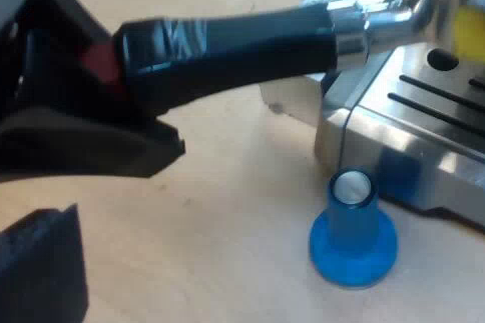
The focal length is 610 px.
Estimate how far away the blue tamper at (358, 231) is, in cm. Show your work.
True span ≈ 4.7 cm
Edge pixels: (319, 216), (397, 246)
Span in pixels = √((397 − 319)² + (246 − 216)²) = 84 px
Distance from the camera = focal length × true span ÷ span in pixels = 610 × 4.7 ÷ 84 = 34.1 cm
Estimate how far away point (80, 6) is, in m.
0.210
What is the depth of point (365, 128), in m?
0.342
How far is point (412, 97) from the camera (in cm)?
35.0
